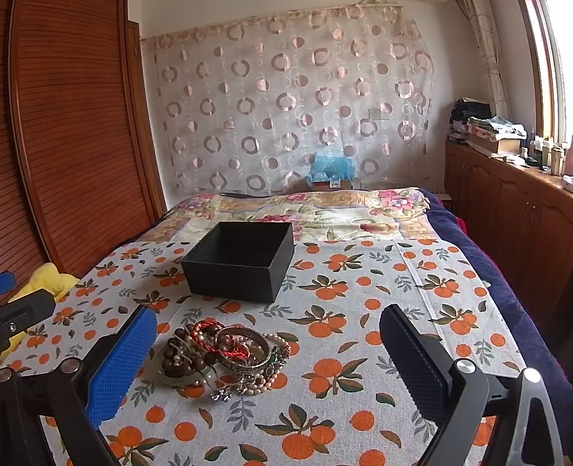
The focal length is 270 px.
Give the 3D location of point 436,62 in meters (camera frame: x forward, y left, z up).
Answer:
(1.621, -1.211, 1.333)

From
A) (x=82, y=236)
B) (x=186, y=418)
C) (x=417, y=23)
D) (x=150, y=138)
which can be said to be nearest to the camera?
(x=186, y=418)

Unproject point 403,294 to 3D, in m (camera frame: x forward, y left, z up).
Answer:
(0.333, -0.154, -0.080)

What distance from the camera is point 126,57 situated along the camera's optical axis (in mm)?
1042

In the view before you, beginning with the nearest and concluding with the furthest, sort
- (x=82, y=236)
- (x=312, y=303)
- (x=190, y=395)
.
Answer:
(x=190, y=395)
(x=312, y=303)
(x=82, y=236)

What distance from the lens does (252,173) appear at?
222.5 cm

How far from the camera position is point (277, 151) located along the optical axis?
2.126 meters

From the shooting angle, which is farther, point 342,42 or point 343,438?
point 342,42

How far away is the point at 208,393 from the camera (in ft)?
0.746

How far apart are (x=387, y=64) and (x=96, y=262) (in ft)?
7.369

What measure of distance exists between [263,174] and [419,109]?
4.509ft

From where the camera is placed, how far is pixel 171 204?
241.9 centimetres

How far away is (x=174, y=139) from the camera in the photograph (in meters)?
2.150

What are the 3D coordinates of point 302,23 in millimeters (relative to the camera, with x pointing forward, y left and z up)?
(1649, -150, 1594)

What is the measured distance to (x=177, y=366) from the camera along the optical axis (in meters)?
0.239

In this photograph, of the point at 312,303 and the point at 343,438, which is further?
the point at 312,303

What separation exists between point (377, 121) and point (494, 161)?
95.7cm

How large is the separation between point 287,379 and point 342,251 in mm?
246

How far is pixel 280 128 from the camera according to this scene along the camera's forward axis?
2.045m

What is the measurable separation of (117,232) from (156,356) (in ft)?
3.544

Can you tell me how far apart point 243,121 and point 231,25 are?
2.764 feet

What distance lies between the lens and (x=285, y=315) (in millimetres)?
325

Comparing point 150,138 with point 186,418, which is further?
point 150,138
